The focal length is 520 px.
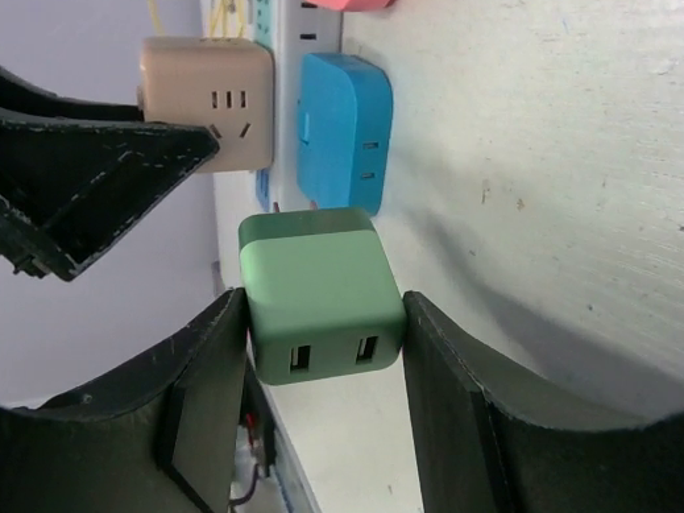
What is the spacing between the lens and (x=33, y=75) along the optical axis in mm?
649

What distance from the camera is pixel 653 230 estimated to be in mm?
100

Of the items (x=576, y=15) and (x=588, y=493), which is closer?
(x=588, y=493)

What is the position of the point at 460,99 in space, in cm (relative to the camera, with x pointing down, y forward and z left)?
(-4.7, 15.4, -3.5)

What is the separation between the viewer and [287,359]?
0.437 feet

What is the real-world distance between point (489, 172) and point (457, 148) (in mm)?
17

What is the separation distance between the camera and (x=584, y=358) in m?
0.121

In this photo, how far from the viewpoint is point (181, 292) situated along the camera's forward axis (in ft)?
2.706

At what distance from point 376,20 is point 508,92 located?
8.7 centimetres

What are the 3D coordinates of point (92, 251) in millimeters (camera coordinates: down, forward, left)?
(-2, 216, 105)

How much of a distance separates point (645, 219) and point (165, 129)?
18.1cm

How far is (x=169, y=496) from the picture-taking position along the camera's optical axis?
7.5 centimetres

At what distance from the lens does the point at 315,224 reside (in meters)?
0.152

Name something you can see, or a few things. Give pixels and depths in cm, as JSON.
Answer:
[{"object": "green USB plug", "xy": [320, 293], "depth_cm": 13.5}]

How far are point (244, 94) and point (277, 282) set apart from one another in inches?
5.09

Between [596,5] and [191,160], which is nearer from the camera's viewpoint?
[596,5]

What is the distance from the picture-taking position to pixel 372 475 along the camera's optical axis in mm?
265

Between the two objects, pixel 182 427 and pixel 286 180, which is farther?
pixel 286 180
